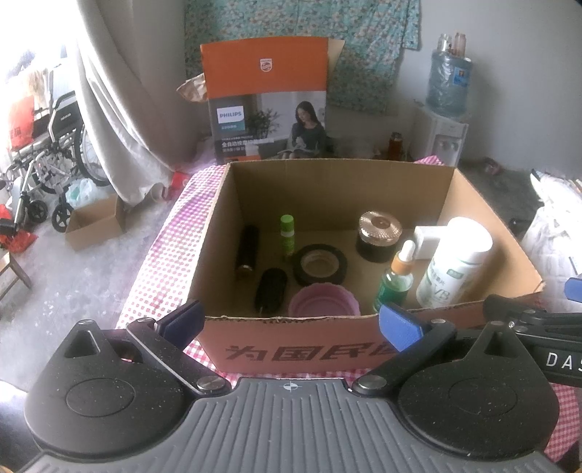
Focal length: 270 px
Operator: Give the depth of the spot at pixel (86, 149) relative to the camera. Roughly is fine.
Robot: 1.11 meters or so.
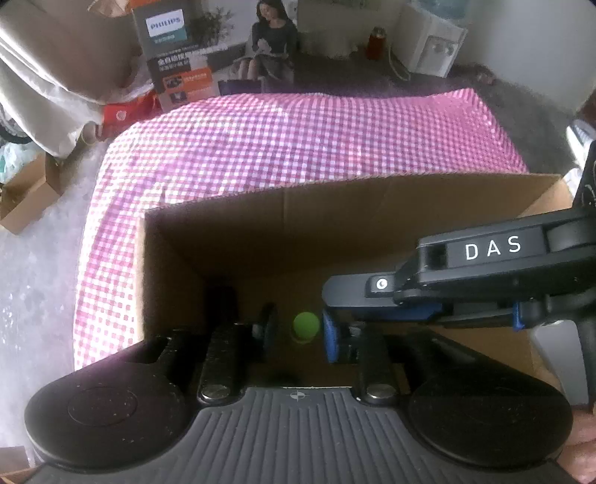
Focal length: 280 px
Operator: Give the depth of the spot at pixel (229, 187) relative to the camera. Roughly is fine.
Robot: 0.25 meters or so.
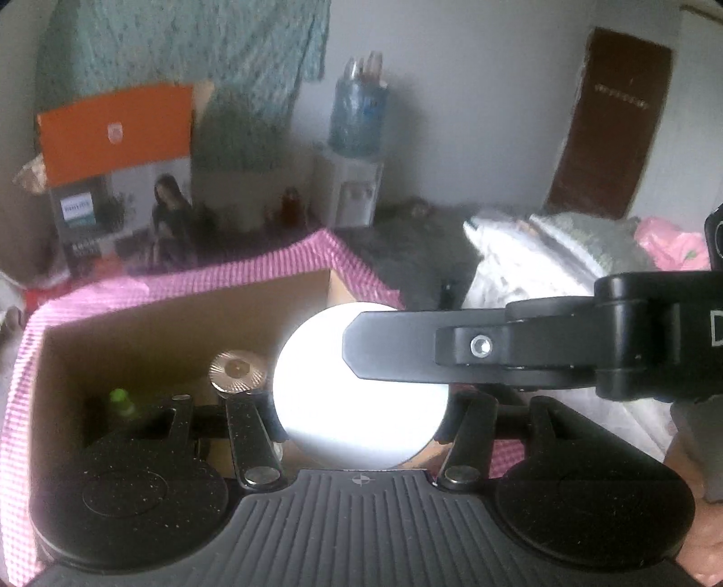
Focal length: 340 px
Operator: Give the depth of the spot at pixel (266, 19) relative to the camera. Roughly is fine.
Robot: 1.07 meters or so.
